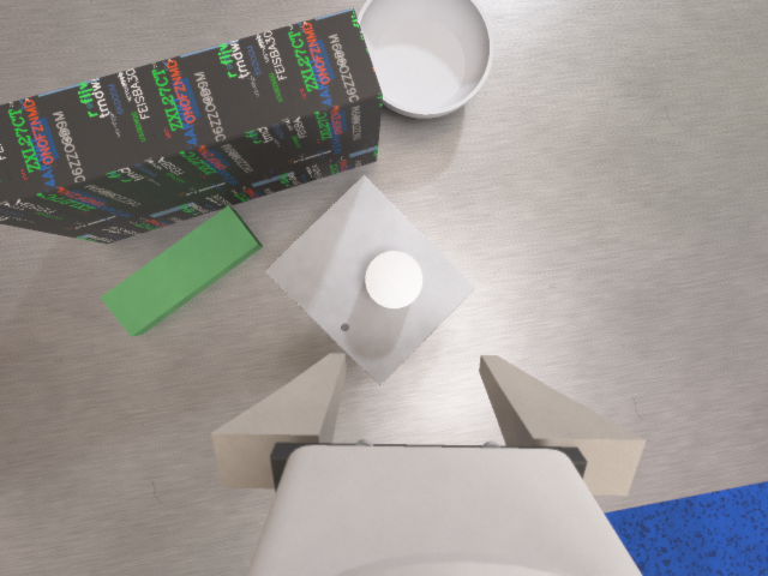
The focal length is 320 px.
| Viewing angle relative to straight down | 4 degrees |
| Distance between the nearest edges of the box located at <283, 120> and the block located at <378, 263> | 14 mm |
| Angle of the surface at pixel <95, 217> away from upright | 0 degrees |
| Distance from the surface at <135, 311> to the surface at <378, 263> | 153 mm |
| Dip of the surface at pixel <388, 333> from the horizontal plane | 0 degrees |
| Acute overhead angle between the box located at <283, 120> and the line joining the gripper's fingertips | 19 degrees |
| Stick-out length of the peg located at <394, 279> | 15 mm |
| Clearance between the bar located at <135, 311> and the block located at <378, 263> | 18 mm |
